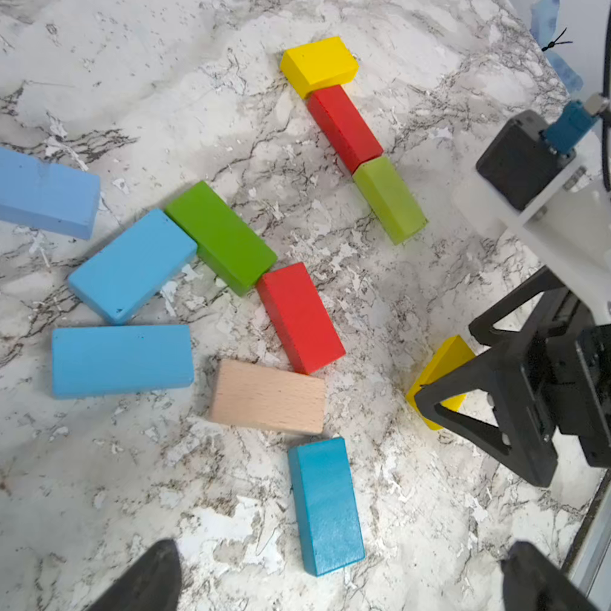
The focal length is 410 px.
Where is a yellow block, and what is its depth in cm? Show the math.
Location: (319, 65)
Edge pixels: (311, 43), (327, 87)
Size in the image = √((327 − 311)² + (87 − 43)²) = 47 px
Actual size ≈ 3.5 cm
Depth = focal length × actual size / size in the image = 410 × 3.5 / 47 = 30.5 cm
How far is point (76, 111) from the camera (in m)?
0.228
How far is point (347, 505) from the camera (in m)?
0.217
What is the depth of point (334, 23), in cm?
35.9
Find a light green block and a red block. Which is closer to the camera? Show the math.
Light green block: pixel (384, 189), depth ≈ 30.2 cm
Red block: pixel (287, 292), depth ≈ 23.9 cm
Compare the depths: 23.9 < 30.2
Answer: red block
